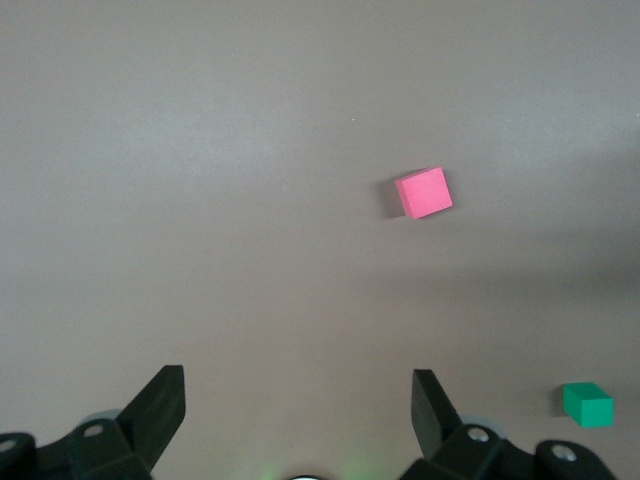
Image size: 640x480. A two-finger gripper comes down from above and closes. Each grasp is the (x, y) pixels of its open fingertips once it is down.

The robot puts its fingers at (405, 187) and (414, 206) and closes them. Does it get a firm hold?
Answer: No

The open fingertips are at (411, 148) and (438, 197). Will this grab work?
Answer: No

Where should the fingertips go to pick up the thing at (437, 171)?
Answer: [[408, 166], [434, 217]]

